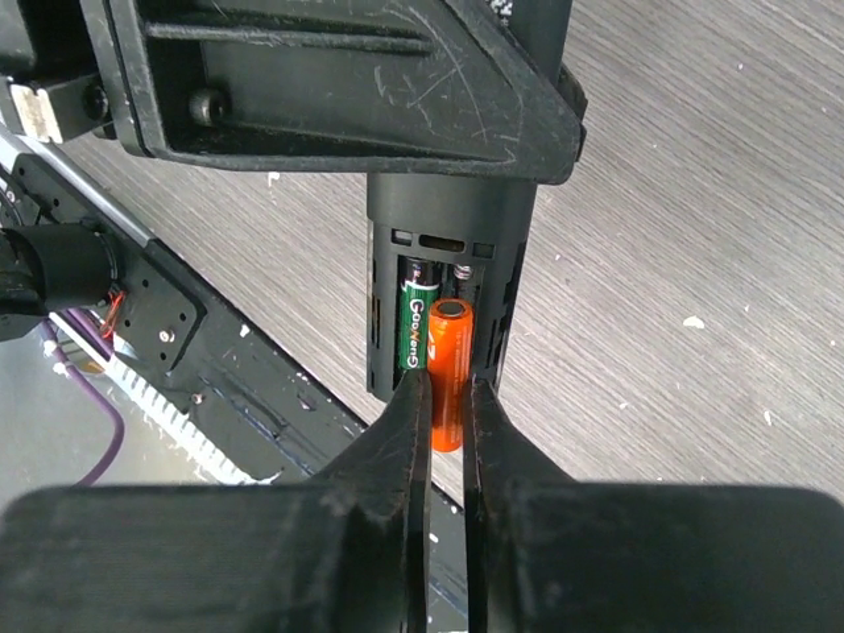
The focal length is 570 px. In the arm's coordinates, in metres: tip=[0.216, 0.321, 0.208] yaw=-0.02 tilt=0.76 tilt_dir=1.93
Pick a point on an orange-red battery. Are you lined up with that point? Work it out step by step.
Orange-red battery: at (452, 313)
Spot straight below the gripper: (570, 288)
Offset right in the picture ~ 0.004 m
Offset up in the picture ~ 0.019 m, after correcting for the viewing angle (in raw pixels, the point is below the landing spot)
Picture right, in the arm's axes = (cos(yaw), sin(yaw)) = (cos(-0.02), sin(-0.02)) = (1.000, -0.020)
Picture up, in the arm's axes = (-sin(yaw), cos(yaw)) = (0.020, 1.000)
Move = offset right * picture right + offset up * picture up = 0.004 * (1.000, -0.020) + 0.019 * (0.020, 1.000) = (0.004, 0.019) m
Target = tip + move = (0.216, 0.321) + (0.004, 0.019) = (0.220, 0.340) m
Length of the move = sqrt(0.004**2 + 0.019**2) = 0.019 m
Lined up (within 0.02 m)? 0.019 < 0.02, so yes
